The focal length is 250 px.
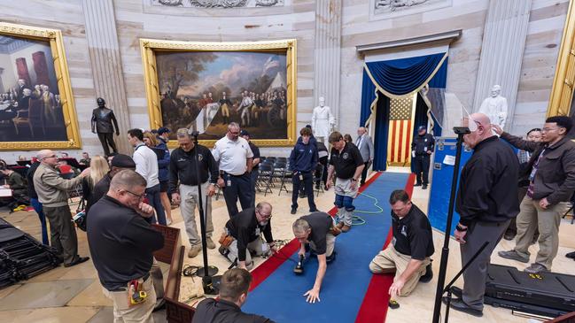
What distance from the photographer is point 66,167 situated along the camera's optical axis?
23.0ft

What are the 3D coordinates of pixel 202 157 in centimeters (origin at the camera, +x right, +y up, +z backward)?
(-130, 7, -386)

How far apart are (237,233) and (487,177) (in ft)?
8.92

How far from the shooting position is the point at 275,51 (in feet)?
30.8

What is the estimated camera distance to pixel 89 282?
3443 mm

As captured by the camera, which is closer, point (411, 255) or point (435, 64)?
point (411, 255)

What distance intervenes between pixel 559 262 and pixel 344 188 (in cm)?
322

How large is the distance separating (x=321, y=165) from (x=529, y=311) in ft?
16.8

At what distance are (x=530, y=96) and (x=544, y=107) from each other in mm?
402

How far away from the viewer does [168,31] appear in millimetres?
9047

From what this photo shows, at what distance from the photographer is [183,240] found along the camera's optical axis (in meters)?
4.57

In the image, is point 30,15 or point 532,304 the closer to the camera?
point 532,304

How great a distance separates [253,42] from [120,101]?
5.18 meters

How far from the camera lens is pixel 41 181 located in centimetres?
340

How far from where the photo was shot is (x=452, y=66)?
24.8 feet

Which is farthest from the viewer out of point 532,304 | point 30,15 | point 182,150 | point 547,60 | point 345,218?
point 30,15

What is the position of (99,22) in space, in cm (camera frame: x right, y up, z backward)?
(-616, 456, -827)

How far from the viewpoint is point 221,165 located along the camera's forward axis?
13.9 ft

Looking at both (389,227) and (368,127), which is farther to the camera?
(368,127)

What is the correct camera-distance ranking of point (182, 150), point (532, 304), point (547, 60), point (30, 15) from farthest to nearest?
point (30, 15), point (547, 60), point (182, 150), point (532, 304)

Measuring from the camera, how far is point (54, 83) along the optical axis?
8039 millimetres

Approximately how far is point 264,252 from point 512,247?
4005 millimetres

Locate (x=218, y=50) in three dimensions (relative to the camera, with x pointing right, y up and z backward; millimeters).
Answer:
(-2543, 4076, -9281)
